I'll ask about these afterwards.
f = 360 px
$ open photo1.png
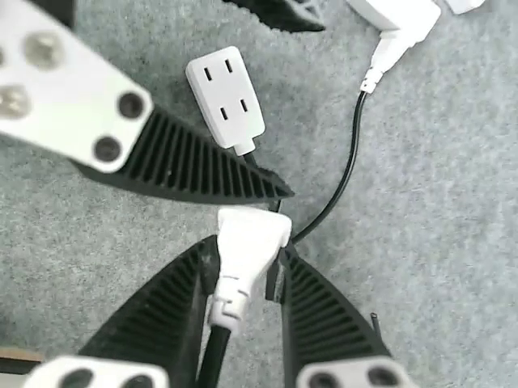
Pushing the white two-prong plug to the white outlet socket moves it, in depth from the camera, farther
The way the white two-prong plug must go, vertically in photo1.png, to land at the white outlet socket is up.
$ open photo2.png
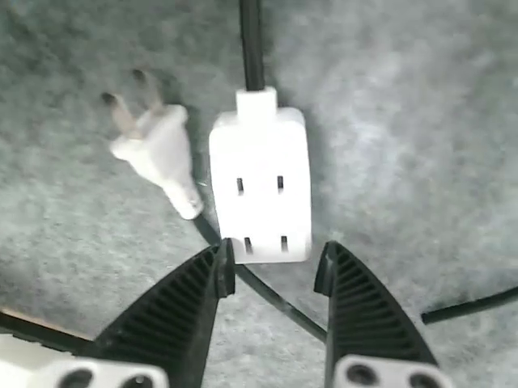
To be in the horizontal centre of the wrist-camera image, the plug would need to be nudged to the right.
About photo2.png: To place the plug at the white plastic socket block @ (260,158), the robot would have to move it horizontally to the right in the image.
